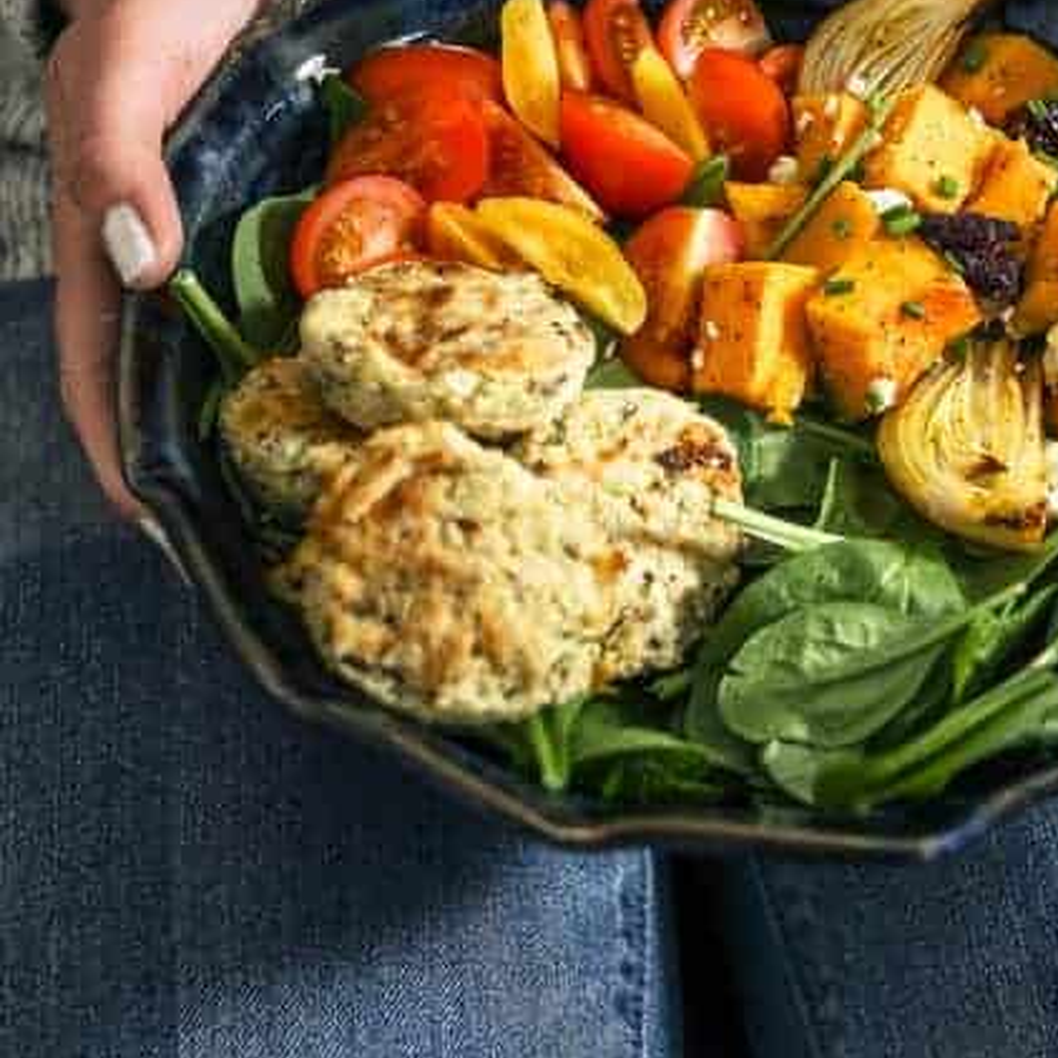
Looking at the picture, what's the actual width of the golden brown patty at pixel (453, 579)? (in centimeters)
approx. 6.2 centimetres

What's the minimum gripper opening that fits around the roasted butternut squash cube at pixel (885, 322)? (in centimeters)
approx. 2.9 centimetres

What is the distance between the cherry tomato half at pixel (674, 285) and the roasted fennel wedge at pixel (903, 26), measured point to point? (in centimeters)
approx. 8.6 centimetres

Please tell me how long the cherry tomato half at pixel (674, 285) is. (in centimeters)
approx. 3.9 centimetres

What's the 3D distance the roasted butternut squash cube at pixel (885, 322) to the golden brown patty at pixel (453, 579)? (in centimeters)
approx. 11.0 centimetres

